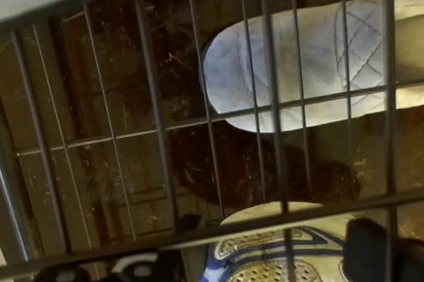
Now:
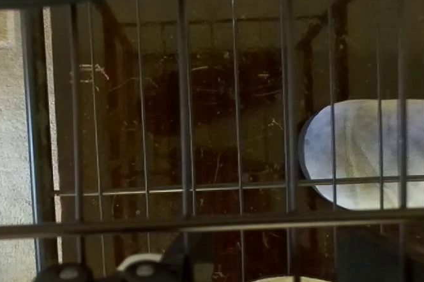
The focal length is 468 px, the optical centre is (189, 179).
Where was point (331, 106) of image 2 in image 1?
[222, 34]
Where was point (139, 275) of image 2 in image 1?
on the gripper
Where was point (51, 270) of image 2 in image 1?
on the gripper
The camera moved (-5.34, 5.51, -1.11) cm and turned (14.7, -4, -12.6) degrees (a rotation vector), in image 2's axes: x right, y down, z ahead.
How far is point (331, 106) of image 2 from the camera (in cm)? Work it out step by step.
Same point in image 1: (222, 34)
Lens distortion: small
Without the rotation = (222, 34) rotated by (-14.7, 4, 12.6) degrees = (270, 171)
Parallax in y = 171 − 106 = 65 px
Pixels from centre = 171 − 179 = -8 px
Depth = (focal length × move down − pixels from centre × move ahead) ÷ parallax = (468 × 5.51 − (-8) × (-1.11)) ÷ 65 = (2578.68 − 8.88) ÷ 65 = 2569.8 ÷ 65 = 39.5 cm
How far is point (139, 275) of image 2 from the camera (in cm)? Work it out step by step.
Same point in image 1: it moves with the camera, so can't triangulate
Depth by eye ≈ 12.0 cm
